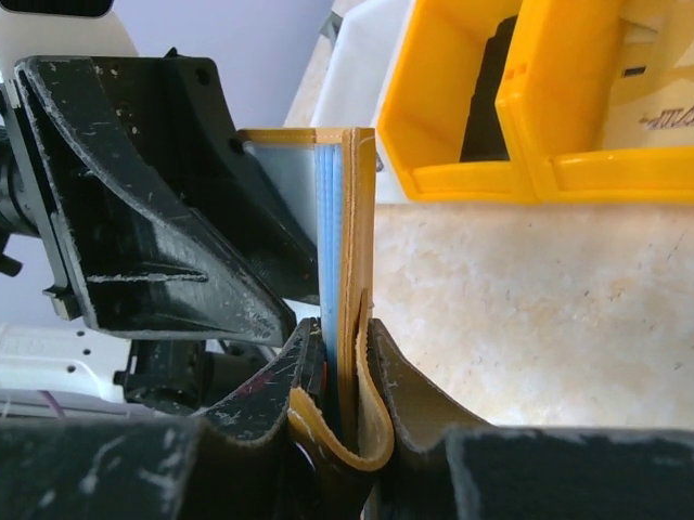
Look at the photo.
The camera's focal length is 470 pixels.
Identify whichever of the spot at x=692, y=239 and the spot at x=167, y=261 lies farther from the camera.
spot at x=692, y=239
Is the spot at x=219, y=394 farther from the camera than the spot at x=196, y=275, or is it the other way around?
spot at x=219, y=394
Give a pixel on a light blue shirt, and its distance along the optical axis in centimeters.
no light blue shirt in this image
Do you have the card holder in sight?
yes
